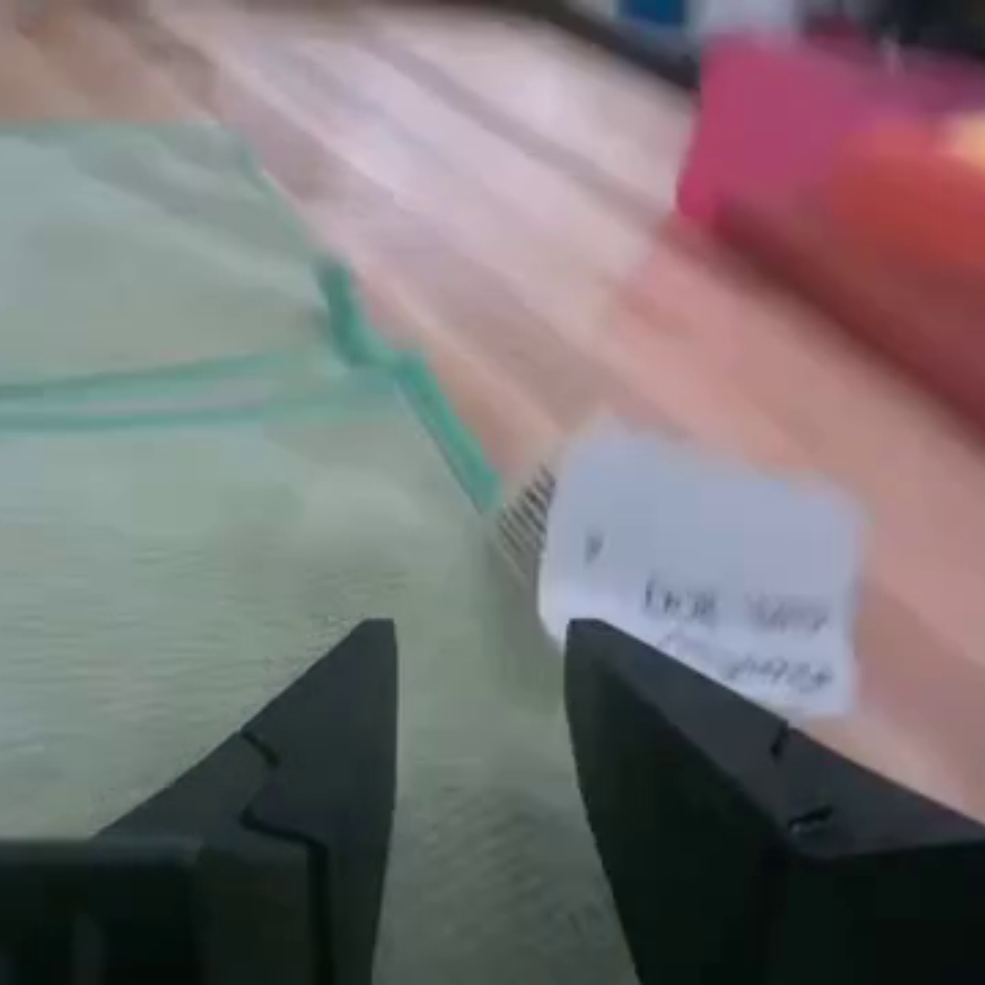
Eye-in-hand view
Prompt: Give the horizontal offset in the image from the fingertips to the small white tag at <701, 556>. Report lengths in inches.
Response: 1.4 in to the right, more or less.

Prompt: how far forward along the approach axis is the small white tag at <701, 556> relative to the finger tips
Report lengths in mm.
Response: About 24 mm.

